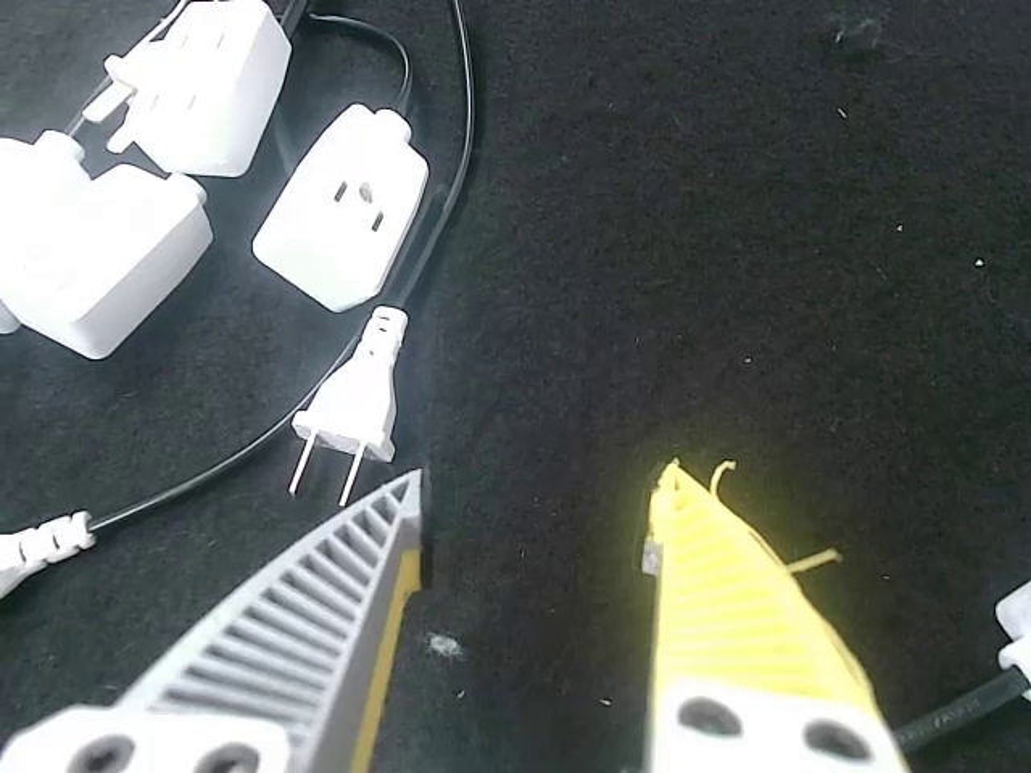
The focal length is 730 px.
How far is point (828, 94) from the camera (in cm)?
23.9
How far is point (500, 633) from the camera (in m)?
0.165
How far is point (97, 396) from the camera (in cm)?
19.0
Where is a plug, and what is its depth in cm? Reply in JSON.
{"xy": [339, 224], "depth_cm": 18.3}
